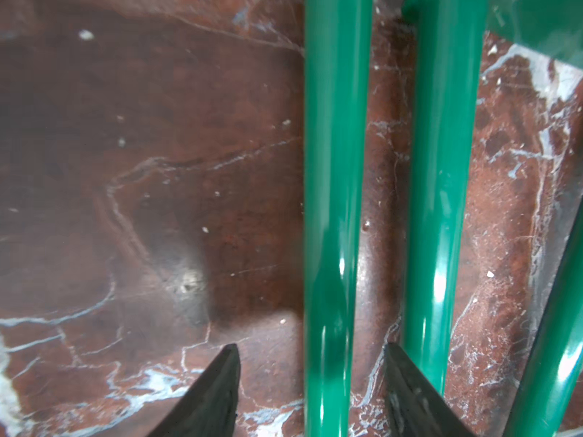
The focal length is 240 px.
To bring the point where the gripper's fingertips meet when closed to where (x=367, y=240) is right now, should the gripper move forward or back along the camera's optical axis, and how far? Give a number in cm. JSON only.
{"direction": "forward", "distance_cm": 2.5}

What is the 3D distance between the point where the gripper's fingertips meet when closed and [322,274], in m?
0.030

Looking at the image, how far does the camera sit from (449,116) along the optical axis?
3.38 inches

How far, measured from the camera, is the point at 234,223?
108 mm

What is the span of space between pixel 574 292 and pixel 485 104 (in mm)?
112

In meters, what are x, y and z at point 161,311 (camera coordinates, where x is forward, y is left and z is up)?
(0.112, 0.056, -0.038)

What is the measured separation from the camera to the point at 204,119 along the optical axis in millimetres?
97

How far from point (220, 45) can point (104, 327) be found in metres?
0.116

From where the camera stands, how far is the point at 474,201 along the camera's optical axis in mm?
124

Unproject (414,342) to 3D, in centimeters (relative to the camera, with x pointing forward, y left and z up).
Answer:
(11.1, -5.8, -5.5)

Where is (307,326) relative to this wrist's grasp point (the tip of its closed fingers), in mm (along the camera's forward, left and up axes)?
(8, 1, 8)

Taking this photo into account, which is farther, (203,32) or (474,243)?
(474,243)

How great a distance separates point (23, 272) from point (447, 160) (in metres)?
0.165

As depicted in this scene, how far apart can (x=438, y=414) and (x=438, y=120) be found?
8.8 centimetres

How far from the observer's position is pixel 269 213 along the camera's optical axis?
0.109m

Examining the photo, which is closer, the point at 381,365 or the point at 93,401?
the point at 93,401

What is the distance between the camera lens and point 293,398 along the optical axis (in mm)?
134

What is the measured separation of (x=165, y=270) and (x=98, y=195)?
36mm

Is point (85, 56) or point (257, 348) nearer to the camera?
point (85, 56)

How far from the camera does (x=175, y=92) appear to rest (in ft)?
0.307

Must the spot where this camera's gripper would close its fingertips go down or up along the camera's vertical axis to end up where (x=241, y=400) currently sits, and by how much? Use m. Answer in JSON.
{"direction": "down", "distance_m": 0.038}

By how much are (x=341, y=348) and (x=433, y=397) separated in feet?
0.136

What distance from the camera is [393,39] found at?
0.100 m

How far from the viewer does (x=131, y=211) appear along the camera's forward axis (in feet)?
0.331

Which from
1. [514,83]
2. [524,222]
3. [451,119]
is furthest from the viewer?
[524,222]

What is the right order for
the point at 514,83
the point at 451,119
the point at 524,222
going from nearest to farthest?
the point at 451,119
the point at 514,83
the point at 524,222

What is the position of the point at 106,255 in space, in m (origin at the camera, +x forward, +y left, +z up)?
(0.103, 0.072, -0.013)
